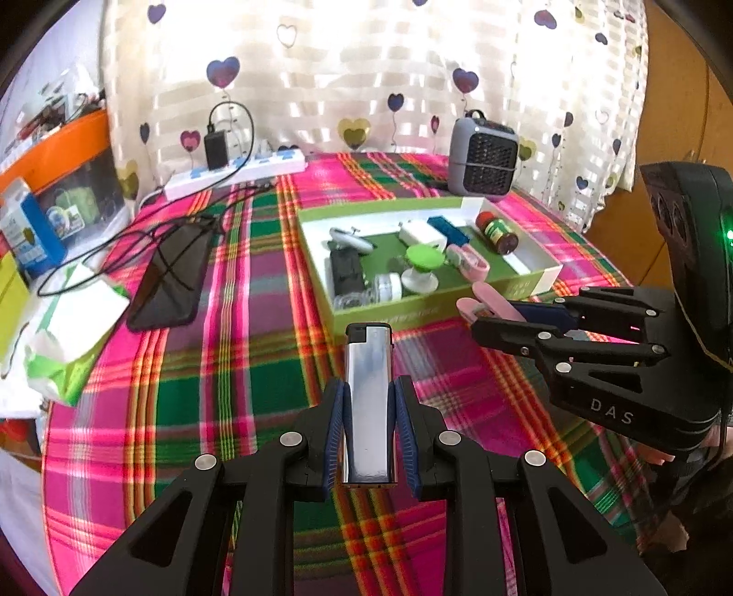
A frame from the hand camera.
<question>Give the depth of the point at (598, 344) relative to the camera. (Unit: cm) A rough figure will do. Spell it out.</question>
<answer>nine centimetres</answer>
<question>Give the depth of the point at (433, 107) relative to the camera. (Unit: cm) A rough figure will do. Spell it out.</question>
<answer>fifty centimetres</answer>
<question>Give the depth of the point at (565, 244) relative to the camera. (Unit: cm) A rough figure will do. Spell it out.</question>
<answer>thirty-four centimetres</answer>
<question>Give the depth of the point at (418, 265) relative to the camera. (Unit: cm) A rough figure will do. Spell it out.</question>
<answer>twenty-two centimetres</answer>
